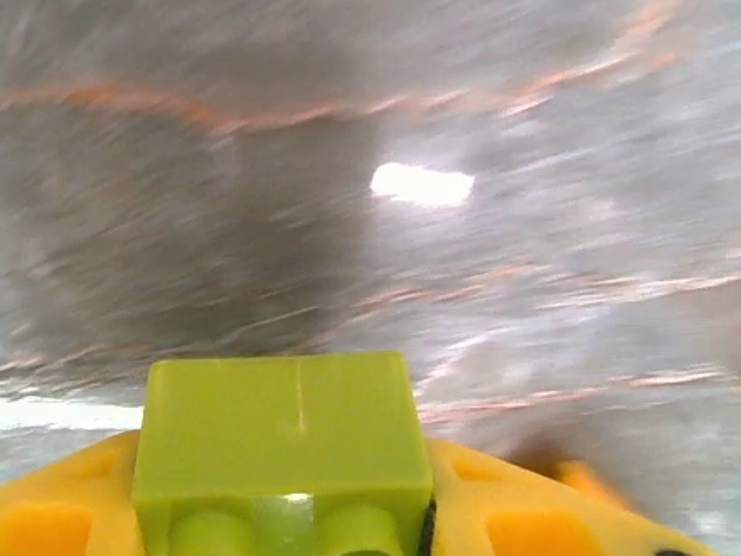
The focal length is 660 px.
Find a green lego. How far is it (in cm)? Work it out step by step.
Position in the image: (283, 475)
Edge pixels: (133, 491), (431, 491)
Size in pixels = 431 − 133 = 298 px
Actual size ≈ 3.1 cm
Distance from the camera = focal length × actual size / size in pixels = 660 × 3.1 / 298 = 6.9 cm
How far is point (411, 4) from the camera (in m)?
0.082
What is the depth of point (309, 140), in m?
0.089
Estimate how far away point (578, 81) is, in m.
0.092
